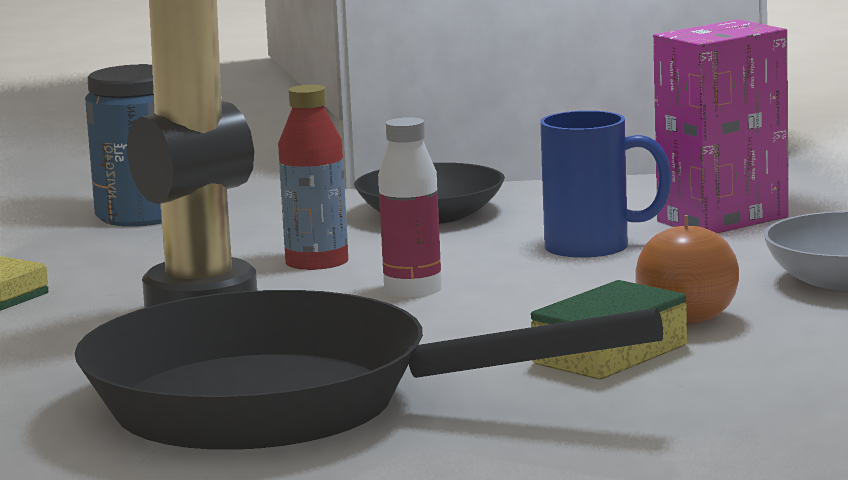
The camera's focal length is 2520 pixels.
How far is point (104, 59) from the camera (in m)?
2.970
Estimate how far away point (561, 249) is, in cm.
206.4
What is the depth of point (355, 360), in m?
1.804
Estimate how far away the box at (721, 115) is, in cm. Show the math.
Actual size ~ 17.5 cm
Edges: (720, 23), (724, 231)
Size in pixels = sqrt((724 - 720)**2 + (231 - 23)**2) = 208 px
Depth = focal length * actual size / size in pixels = 2520 * 17.5 / 208 = 212.0 cm
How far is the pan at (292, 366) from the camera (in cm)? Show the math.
Actual size ~ 33.7 cm
Edges: (88, 378), (596, 350)
Size in pixels = sqrt((596 - 88)**2 + (378 - 350)**2) = 509 px
Depth = focal length * actual size / size in pixels = 2520 * 33.7 / 509 = 166.8 cm
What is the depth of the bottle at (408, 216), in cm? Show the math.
Actual size ~ 14.0 cm
Edges: (404, 118), (413, 296)
Size in pixels = sqrt((413 - 404)**2 + (296 - 118)**2) = 178 px
Depth = focal length * actual size / size in pixels = 2520 * 14.0 / 178 = 198.2 cm
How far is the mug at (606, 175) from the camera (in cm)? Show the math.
Actual size ~ 12.2 cm
Edges: (604, 111), (609, 254)
Size in pixels = sqrt((609 - 604)**2 + (254 - 111)**2) = 143 px
Depth = focal length * actual size / size in pixels = 2520 * 12.2 / 143 = 215.0 cm
